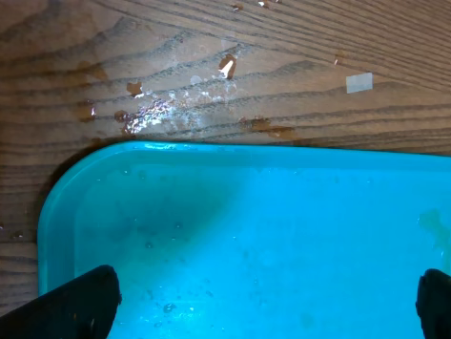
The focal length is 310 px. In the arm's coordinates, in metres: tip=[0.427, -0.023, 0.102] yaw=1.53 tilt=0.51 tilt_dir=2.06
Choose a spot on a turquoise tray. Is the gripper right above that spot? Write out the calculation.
Turquoise tray: pixel (276, 219)
Going straight down, the gripper lands at: (190, 194)
Gap right in the picture ≈ 0.060 m
Gap up in the picture ≈ -0.025 m
Picture right, in the arm's axes = (cos(yaw), sin(yaw)) = (cos(1.53), sin(1.53)) = (0.041, 0.999)
Picture up, in the arm's axes = (-sin(yaw), cos(yaw)) = (-0.999, 0.041)
Move = gap right × picture right + gap up × picture up = 0.060 × (0.041, 0.999) + (-0.025) × (-0.999, 0.041) = (0.027, 0.059) m
Goal = tip + move = (0.427, -0.023) + (0.027, 0.059) = (0.454, 0.036) m
Distance to move = √(0.027² + 0.059²) = 0.065 m
Lined up (within 0.02 m)? 0.065 ≥ 0.02, so no
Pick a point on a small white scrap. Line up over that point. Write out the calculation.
Small white scrap: pixel (359, 83)
Going straight down, the gripper lands at: (190, 194)
Gap right in the picture ≈ 0.130 m
Gap up in the picture ≈ 0.071 m
Picture right, in the arm's axes = (cos(yaw), sin(yaw)) = (cos(1.53), sin(1.53)) = (0.041, 0.999)
Picture up, in the arm's axes = (-sin(yaw), cos(yaw)) = (-0.999, 0.041)
Move = gap right × picture right + gap up × picture up = 0.130 × (0.041, 0.999) + 0.071 × (-0.999, 0.041) = (-0.066, 0.133) m
Goal = tip + move = (0.427, -0.023) + (-0.066, 0.133) = (0.361, 0.110) m
Distance to move = √((-0.066)² + 0.133²) = 0.148 m
Lined up to begin with (within 0.02 m)? 0.148 ≥ 0.02, so no
